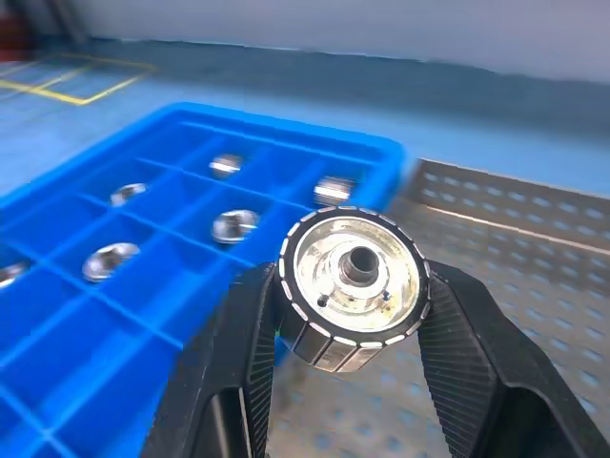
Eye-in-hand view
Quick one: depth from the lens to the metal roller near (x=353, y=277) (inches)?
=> 3.5 in
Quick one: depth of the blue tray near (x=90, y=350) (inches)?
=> 8.6 in
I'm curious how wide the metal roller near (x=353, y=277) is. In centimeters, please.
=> 3.6 cm
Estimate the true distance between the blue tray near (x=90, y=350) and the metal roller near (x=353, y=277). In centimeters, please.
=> 19.7 cm
